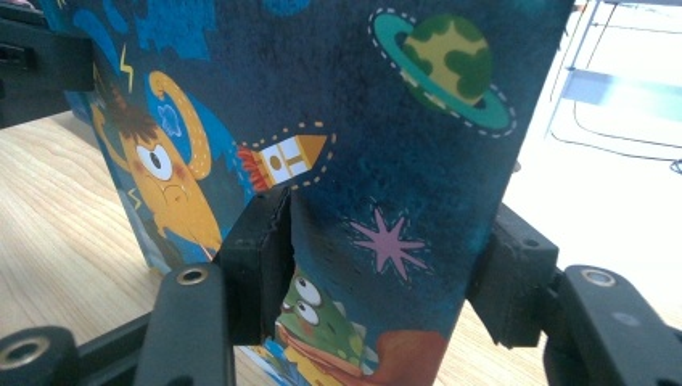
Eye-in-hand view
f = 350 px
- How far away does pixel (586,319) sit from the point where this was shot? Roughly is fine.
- Around 0.05 metres
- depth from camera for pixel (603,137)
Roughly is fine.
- Around 1.84 metres
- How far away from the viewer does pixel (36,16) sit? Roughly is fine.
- Around 0.17 metres
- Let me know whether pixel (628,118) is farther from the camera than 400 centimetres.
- No
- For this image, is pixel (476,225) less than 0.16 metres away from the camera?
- Yes
